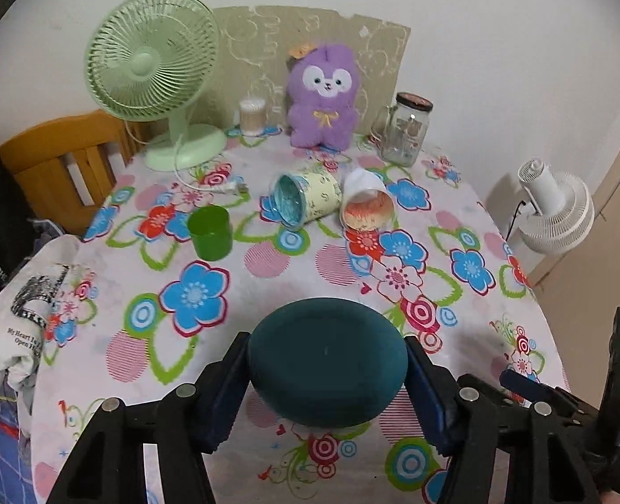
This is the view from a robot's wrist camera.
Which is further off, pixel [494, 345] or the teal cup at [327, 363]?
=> pixel [494, 345]
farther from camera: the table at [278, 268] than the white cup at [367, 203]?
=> no
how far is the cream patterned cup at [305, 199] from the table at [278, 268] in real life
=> 0.087 meters
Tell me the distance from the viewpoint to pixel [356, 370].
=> 0.088 meters
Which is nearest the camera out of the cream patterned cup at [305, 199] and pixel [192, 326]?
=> pixel [192, 326]
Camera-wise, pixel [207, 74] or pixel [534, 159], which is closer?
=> pixel [207, 74]
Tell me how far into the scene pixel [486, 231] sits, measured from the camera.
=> 0.415 meters
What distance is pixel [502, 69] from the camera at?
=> 0.441 meters
